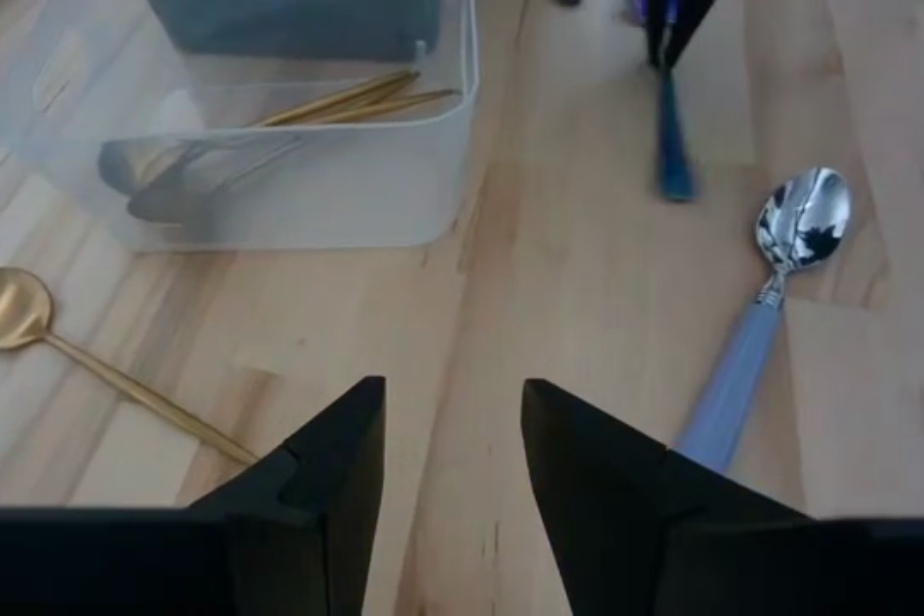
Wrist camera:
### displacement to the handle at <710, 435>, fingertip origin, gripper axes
right 10.3 cm, down 6.0 cm, forward 8.4 cm

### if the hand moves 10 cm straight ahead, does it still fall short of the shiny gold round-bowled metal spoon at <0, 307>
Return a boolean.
true

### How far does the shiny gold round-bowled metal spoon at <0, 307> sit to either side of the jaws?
left 19.7 cm

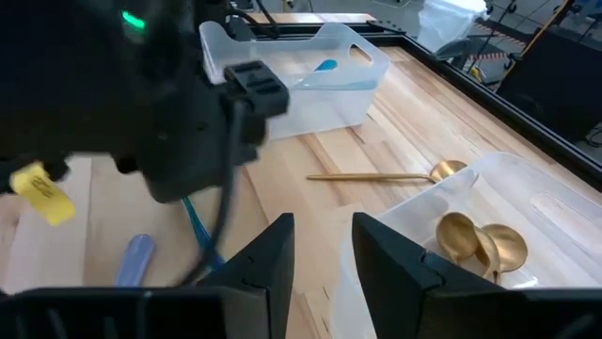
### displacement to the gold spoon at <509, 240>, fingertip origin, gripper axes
right 16.4 cm, down 8.7 cm, forward 12.0 cm

